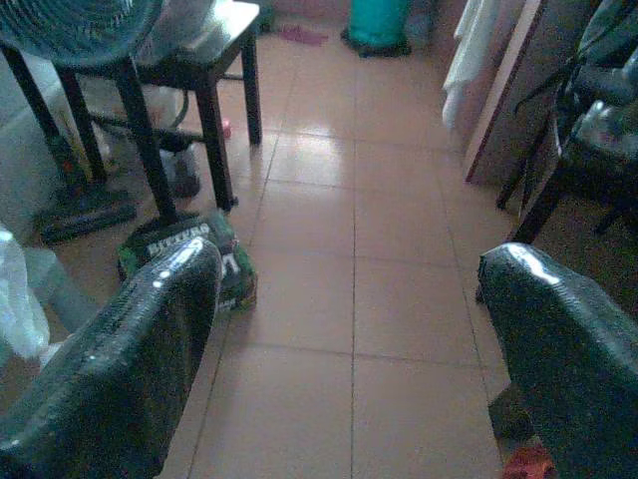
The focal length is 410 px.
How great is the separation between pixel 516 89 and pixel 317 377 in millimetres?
840

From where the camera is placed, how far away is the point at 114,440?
59mm

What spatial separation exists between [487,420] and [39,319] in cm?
74.3

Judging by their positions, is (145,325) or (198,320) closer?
(145,325)

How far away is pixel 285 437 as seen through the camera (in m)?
0.708

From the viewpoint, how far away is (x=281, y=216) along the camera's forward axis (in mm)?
1052

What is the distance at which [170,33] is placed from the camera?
0.771 meters

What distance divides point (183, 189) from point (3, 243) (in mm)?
642

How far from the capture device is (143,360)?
6.2cm

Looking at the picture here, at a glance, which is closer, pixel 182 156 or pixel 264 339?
pixel 264 339

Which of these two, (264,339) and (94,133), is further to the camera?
(94,133)

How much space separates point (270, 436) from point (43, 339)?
39.6cm

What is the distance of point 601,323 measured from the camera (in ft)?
0.209

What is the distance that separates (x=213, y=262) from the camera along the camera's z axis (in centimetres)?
8.9

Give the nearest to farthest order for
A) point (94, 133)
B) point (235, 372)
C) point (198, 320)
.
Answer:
point (198, 320) < point (235, 372) < point (94, 133)

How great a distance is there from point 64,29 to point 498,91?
966 mm

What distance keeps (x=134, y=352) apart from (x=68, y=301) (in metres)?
0.723

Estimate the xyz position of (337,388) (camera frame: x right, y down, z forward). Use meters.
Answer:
(0.033, 0.291, 0.770)

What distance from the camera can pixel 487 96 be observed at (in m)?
1.139

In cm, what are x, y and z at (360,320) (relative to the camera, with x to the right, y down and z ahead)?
(8.6, 18.1, 86.4)

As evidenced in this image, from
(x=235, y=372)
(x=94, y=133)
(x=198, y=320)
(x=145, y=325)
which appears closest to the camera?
(x=145, y=325)

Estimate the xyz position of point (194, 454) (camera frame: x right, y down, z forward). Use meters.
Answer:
(-0.212, 0.368, 0.679)

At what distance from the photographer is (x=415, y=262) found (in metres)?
0.966
